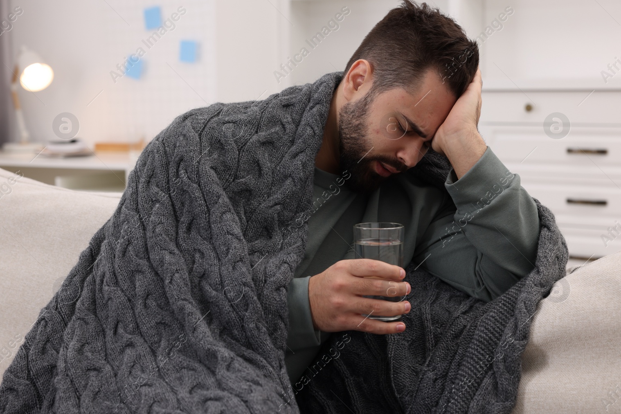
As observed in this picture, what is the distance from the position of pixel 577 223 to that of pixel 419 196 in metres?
1.79

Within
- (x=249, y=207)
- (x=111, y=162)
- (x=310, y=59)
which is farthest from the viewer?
(x=310, y=59)

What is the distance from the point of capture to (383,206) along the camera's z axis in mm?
1272

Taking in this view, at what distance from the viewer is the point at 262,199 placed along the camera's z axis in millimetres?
1100

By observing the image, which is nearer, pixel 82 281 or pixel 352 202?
pixel 82 281

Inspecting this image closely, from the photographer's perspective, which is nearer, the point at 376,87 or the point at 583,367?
the point at 583,367

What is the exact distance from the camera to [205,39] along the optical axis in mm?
2899

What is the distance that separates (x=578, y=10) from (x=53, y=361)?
2909mm

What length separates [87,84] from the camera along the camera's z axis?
3336 millimetres

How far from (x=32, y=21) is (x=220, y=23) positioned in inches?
58.5

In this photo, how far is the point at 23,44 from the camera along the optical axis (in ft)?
11.6

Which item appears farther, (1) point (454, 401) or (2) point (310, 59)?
(2) point (310, 59)

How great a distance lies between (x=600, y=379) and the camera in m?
0.88

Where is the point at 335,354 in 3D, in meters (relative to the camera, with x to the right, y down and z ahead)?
(0.05, 0.29, 1.10)

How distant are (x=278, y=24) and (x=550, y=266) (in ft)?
8.21

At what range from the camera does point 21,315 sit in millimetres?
1233

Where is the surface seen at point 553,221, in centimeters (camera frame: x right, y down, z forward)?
(50, 3, 112)

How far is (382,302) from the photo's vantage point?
93 cm

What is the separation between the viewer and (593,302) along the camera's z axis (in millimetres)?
917

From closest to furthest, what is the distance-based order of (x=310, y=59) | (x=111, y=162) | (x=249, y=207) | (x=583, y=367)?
1. (x=583, y=367)
2. (x=249, y=207)
3. (x=111, y=162)
4. (x=310, y=59)

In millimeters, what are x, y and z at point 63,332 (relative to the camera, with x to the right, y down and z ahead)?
(-452, 229, 1006)

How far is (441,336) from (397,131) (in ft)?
1.44

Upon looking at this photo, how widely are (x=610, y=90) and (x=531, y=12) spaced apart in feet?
2.16
